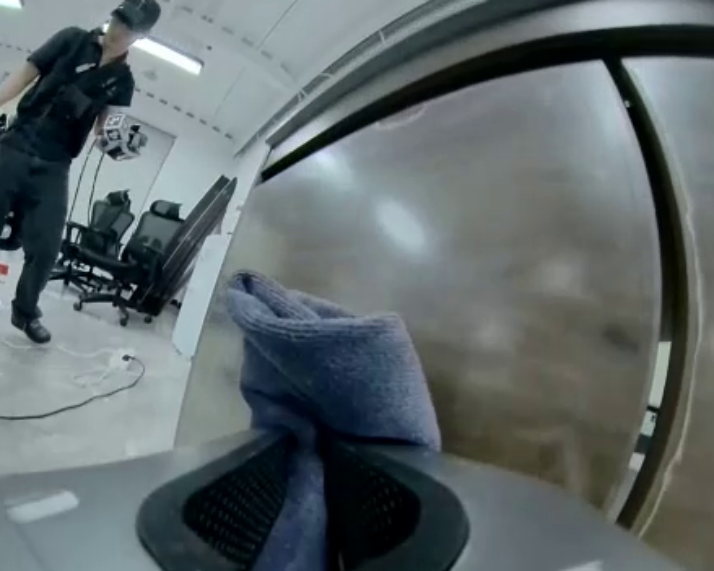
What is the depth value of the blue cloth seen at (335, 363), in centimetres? Approx. 8.4 cm.
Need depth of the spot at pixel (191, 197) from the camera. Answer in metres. Approx. 2.823 m.
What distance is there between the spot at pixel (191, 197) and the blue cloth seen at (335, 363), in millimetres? Approx. 3770 mm.
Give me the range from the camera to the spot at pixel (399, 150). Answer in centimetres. Approx. 14.0 cm.
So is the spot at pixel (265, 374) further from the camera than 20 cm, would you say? No.
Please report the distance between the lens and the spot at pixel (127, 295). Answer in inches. Approx. 64.2 in.
